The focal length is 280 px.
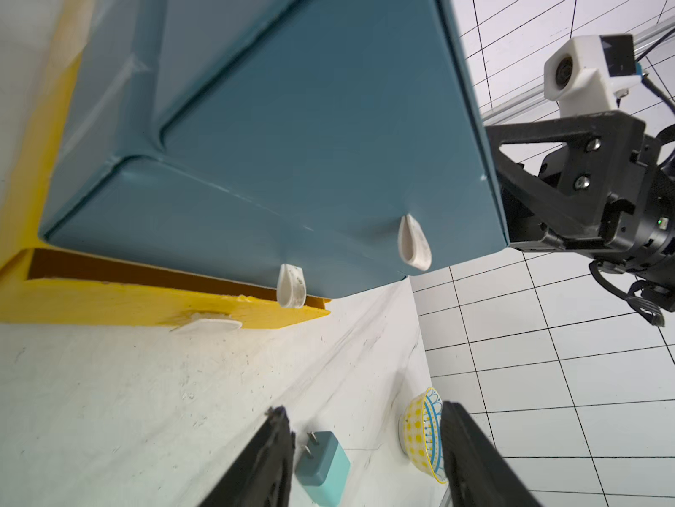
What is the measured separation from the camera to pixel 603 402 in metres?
0.490

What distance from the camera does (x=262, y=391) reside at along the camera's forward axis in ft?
0.860

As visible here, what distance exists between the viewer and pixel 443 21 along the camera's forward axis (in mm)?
53

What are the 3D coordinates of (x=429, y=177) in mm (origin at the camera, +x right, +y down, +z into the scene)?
(31, -23, 91)

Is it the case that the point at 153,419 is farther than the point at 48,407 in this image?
Yes

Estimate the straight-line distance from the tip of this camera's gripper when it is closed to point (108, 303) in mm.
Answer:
136

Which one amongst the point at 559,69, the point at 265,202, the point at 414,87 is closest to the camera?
the point at 414,87

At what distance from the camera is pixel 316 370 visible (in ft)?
1.090

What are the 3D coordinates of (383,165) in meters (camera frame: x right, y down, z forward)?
(0.014, -0.024, 0.083)

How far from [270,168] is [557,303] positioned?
68.7 cm

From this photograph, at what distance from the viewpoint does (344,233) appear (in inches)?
4.80

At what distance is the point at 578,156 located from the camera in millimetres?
151

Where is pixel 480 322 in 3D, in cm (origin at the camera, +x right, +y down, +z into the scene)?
(33.6, 15.0, 63.8)

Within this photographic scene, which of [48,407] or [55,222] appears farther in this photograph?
[48,407]

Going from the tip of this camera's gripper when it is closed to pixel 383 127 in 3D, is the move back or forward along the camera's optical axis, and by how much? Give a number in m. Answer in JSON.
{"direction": "back", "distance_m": 0.024}

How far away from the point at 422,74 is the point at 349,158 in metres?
0.026

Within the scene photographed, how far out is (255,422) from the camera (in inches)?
9.76

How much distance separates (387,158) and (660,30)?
2.823ft

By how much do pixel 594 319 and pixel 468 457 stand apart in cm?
65.8

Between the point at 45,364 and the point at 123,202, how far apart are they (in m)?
0.135

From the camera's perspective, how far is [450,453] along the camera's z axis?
79 millimetres

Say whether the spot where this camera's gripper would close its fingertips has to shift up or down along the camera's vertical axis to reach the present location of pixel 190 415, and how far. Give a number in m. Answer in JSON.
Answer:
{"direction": "down", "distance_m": 0.056}

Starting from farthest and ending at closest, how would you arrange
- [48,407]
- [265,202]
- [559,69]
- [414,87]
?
[559,69] → [48,407] → [265,202] → [414,87]

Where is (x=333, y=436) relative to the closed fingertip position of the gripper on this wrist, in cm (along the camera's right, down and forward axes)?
(-1.0, 12.3, 19.5)

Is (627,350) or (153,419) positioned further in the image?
(627,350)

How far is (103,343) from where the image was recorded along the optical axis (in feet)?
0.590

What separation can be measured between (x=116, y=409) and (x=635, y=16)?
0.922m
